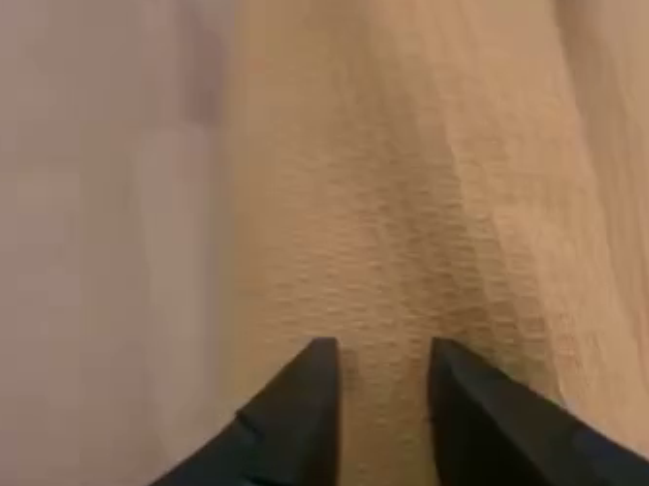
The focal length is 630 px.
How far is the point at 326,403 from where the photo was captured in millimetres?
79

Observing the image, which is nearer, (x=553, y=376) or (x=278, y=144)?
(x=553, y=376)

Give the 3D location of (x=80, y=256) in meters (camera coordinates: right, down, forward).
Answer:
(-0.060, 0.003, 0.154)

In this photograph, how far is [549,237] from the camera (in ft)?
0.40

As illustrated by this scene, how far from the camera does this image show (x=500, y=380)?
0.283 ft

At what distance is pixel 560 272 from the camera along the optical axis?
4.68 inches

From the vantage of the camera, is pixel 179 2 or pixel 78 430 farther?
pixel 179 2

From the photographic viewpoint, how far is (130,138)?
0.548 feet

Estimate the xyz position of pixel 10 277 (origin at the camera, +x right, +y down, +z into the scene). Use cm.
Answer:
(-7.5, 0.8, 15.0)

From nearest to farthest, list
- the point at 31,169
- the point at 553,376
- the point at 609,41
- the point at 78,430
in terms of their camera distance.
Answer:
1. the point at 553,376
2. the point at 78,430
3. the point at 31,169
4. the point at 609,41

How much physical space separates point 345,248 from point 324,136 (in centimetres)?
2.7

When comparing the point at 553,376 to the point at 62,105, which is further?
the point at 62,105

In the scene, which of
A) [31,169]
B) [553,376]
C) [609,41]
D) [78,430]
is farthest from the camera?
[609,41]

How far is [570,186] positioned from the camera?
0.13 metres

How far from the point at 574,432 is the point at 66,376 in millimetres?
114

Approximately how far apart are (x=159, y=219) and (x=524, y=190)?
8.8 cm

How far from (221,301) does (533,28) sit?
9.9 cm

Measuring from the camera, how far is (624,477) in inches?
2.39

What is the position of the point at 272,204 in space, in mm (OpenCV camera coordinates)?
(-12, -9, 139)

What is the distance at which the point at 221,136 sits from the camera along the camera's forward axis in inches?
6.67

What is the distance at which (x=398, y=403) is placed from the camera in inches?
4.54

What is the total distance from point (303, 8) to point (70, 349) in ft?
0.32

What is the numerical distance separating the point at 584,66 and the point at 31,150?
6.22 inches
